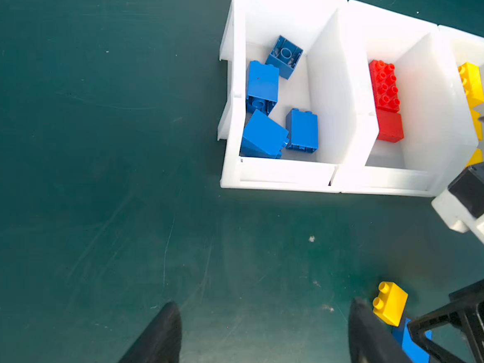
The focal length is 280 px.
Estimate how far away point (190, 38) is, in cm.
30.6
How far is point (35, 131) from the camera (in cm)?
23.5
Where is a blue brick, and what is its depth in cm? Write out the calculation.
Position in the image: (300, 121)
Edges: (301, 111), (302, 150)
Span in the image = √((302 - 301)² + (150 - 111)²) = 39 px
Actual span ≈ 4.0 cm
Distance = focal length × actual span / span in the image = 280 × 4.0 / 39 = 28.7 cm
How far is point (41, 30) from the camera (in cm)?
26.2
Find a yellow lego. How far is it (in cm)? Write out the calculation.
Position in the image: (389, 303)
Edges: (375, 298), (404, 308)
Span in the image = √((404 - 375)² + (308 - 298)²) = 31 px
Actual span ≈ 2.8 cm
Distance = focal length × actual span / span in the image = 280 × 2.8 / 31 = 25.3 cm
